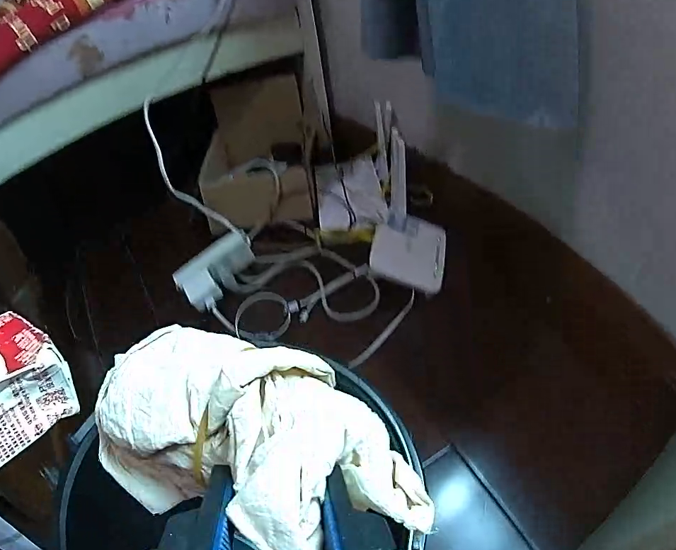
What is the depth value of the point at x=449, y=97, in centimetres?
44.2 centimetres
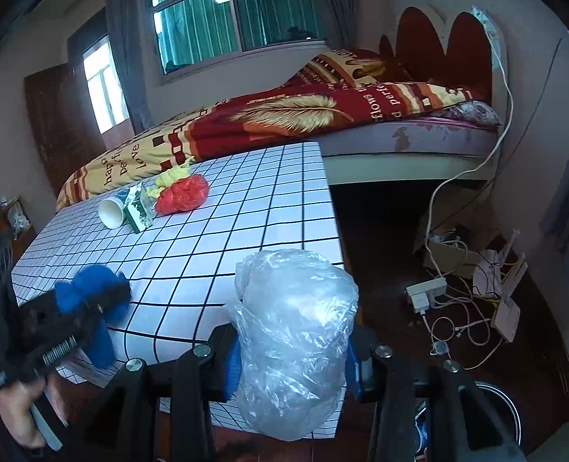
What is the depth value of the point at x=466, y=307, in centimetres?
53.9 centimetres
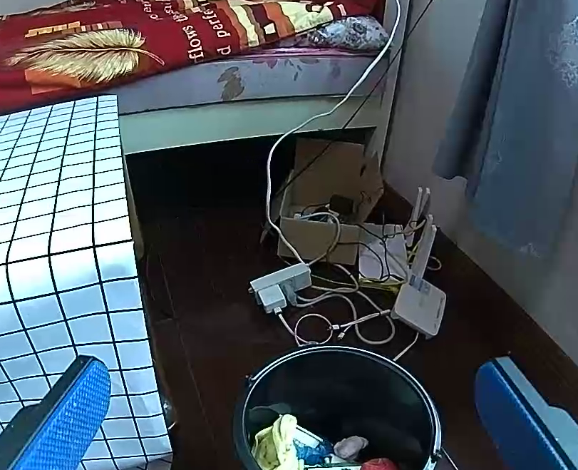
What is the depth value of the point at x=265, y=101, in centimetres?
101.2 centimetres
